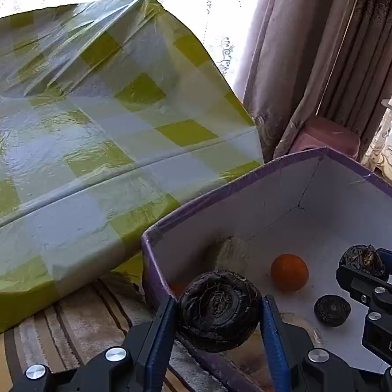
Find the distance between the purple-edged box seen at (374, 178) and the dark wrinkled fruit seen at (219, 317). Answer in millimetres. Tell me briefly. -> Straight line: 330 millimetres.
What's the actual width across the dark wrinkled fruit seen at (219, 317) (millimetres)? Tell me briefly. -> Around 36 millimetres across.
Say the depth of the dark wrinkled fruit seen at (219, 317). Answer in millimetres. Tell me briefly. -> Around 114 millimetres.
